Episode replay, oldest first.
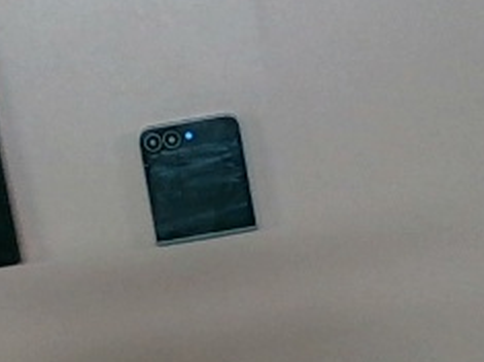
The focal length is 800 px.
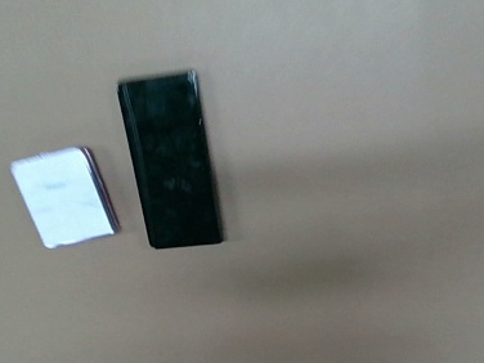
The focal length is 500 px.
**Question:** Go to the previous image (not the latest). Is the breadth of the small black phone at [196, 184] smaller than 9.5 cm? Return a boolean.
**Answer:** True

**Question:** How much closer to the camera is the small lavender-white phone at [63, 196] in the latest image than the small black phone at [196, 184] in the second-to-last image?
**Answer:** 9.8 cm

